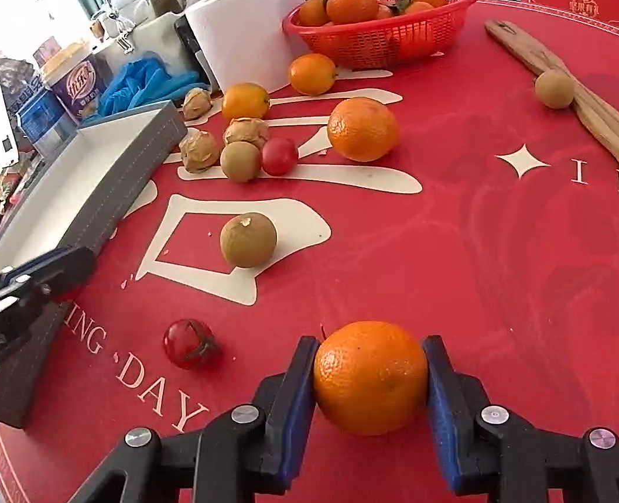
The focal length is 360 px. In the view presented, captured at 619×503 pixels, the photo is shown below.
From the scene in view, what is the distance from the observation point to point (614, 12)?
67.0 centimetres

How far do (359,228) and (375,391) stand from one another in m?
0.09

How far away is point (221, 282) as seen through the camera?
178 millimetres

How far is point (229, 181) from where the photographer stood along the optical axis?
22.6 centimetres

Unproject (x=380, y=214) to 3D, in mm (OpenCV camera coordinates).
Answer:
(34, -18, 168)

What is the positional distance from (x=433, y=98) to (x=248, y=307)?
0.17 m

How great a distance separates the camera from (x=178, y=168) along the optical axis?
0.866 ft

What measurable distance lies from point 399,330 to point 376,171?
4.22 inches

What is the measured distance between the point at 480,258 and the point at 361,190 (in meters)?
0.07

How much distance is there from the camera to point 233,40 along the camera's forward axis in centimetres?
24.9

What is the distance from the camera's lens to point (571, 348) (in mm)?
101

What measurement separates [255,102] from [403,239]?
158mm

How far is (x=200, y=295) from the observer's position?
6.99 inches

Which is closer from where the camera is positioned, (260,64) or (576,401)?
(576,401)

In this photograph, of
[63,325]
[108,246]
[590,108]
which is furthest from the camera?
[108,246]

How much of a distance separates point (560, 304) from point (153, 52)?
426mm

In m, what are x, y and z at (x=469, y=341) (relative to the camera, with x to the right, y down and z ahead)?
(0.057, 0.033, 0.119)

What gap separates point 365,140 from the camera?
0.570 feet

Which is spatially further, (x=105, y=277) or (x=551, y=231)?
(x=105, y=277)

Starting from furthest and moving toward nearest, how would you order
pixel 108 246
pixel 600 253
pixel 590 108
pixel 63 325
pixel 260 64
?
1. pixel 260 64
2. pixel 108 246
3. pixel 63 325
4. pixel 590 108
5. pixel 600 253

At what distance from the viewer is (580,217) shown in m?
0.13

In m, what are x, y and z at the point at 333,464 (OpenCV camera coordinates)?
(0.006, 0.074, 0.110)

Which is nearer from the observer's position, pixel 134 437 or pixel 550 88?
pixel 134 437
